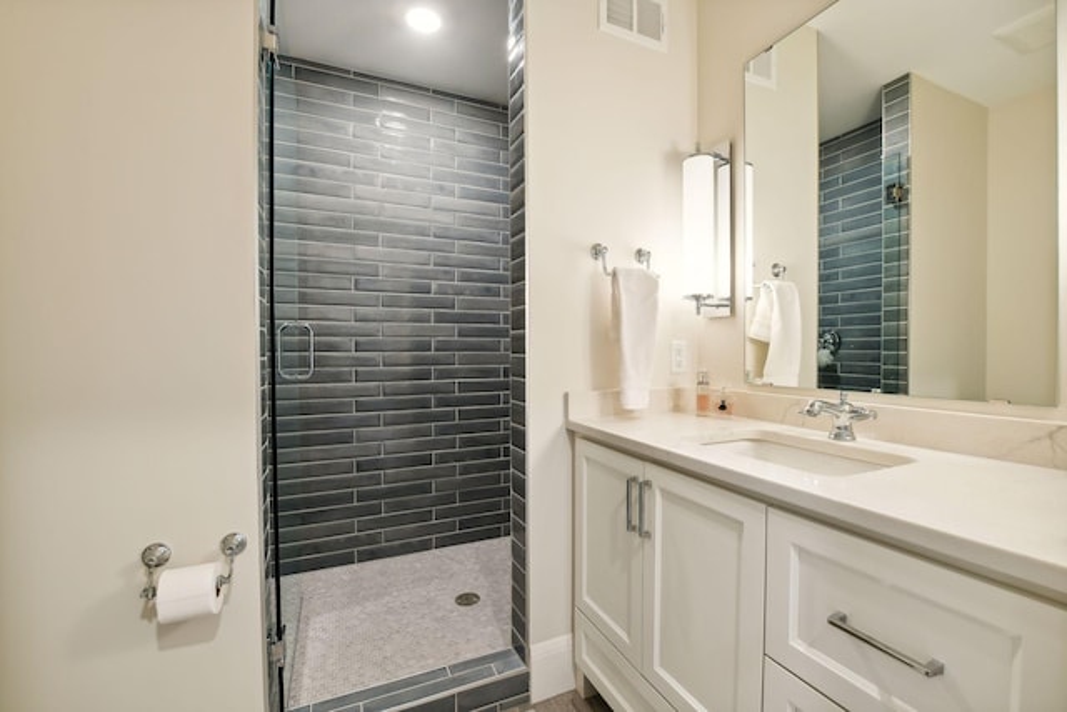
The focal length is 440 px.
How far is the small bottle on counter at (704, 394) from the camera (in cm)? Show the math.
Edge pixels: (703, 370), (703, 414)
True size ~ 17.2 cm
Apparent size = 414 - 370 = 44 px
Depth = focal length * true size / apparent size = 440 * 17.2 / 44 = 172.0 cm
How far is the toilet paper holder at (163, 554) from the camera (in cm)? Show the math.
Edge pixels: (140, 556), (247, 544)
True size ~ 25.8 cm
Apparent size = sqrt((247 - 140)**2 + (556 - 544)**2) = 108 px
Depth = focal length * true size / apparent size = 440 * 25.8 / 108 = 105.1 cm
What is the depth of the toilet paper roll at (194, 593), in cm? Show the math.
Edge pixels: (155, 591), (226, 591)
True size ~ 16.1 cm
Apparent size = 226 - 155 = 71 px
Depth = focal length * true size / apparent size = 440 * 16.1 / 71 = 99.8 cm
